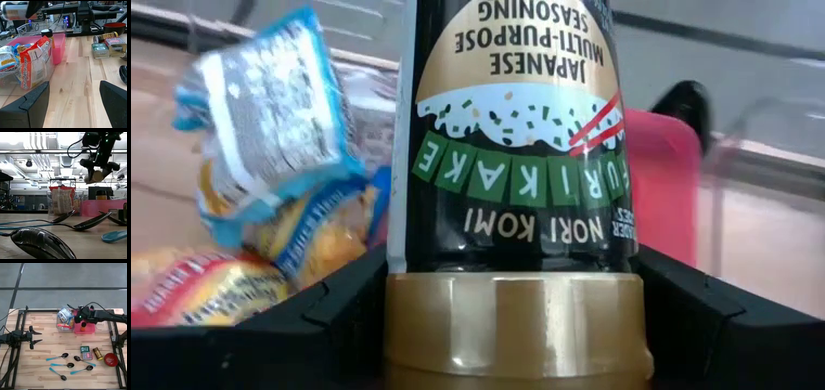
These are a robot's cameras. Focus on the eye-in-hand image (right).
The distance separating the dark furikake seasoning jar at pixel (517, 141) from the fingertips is 46 millimeters.
